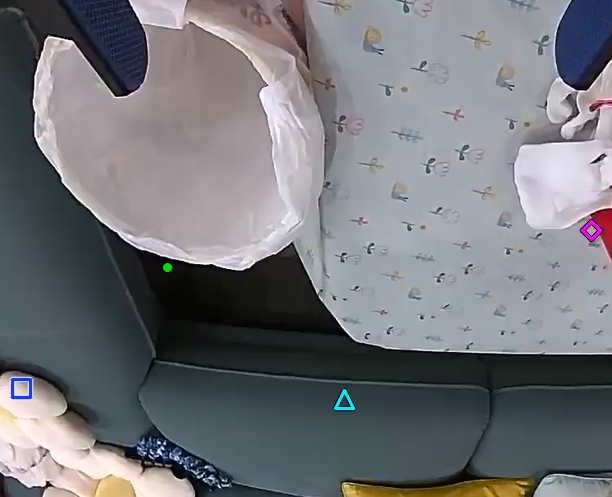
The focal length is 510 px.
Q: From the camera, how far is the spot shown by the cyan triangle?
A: approx. 931 millimetres
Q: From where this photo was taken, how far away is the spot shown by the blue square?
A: approx. 875 millimetres
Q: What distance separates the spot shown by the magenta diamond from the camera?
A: approx. 415 millimetres
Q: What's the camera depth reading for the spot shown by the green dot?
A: approx. 1279 millimetres
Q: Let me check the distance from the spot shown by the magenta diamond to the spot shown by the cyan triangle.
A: approx. 627 millimetres
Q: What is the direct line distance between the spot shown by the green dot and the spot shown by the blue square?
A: approx. 511 millimetres
